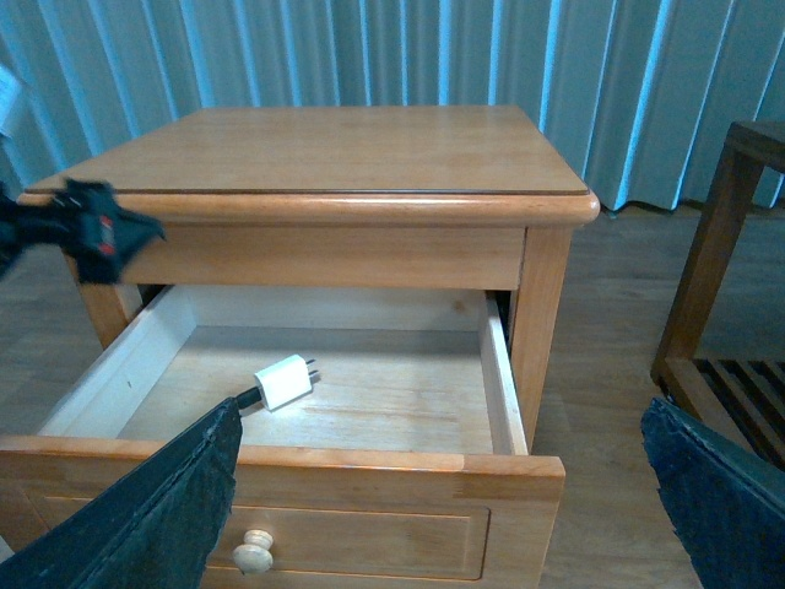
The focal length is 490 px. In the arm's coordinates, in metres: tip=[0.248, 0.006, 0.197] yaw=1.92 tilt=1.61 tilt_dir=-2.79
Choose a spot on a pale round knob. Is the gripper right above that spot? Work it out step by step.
Pale round knob: pixel (252, 555)
Where the gripper would land: below the picture
Offset right in the picture ~ -0.093 m
Offset up in the picture ~ 0.092 m
Picture right, in the arm's axes = (cos(yaw), sin(yaw)) = (cos(1.92), sin(1.92)) = (-0.342, 0.940)
Picture up, in the arm's axes = (-sin(yaw), cos(yaw)) = (-0.940, -0.342)
Move = offset right * picture right + offset up * picture up = -0.093 * (-0.342, 0.940) + 0.092 * (-0.940, -0.342) = (-0.055, -0.119) m
Target = tip + move = (0.248, 0.006) + (-0.055, -0.119) = (0.193, -0.113) m
Distance to move = sqrt((-0.055)**2 + (-0.119)**2) = 0.131 m
Lined up (within 0.02 m)? 0.131 >= 0.02, so no
